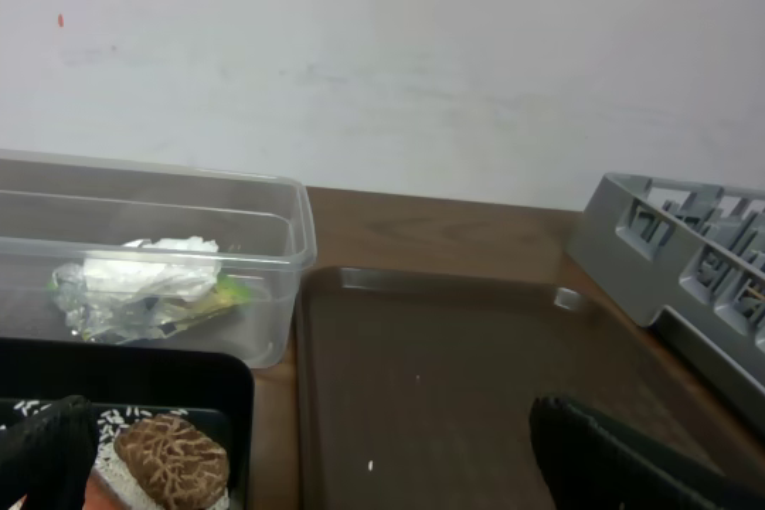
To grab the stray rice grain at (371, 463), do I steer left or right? right
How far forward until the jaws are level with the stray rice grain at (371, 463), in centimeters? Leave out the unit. 12.1
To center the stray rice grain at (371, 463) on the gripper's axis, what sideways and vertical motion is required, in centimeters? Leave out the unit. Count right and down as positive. [3.3, 16.0]
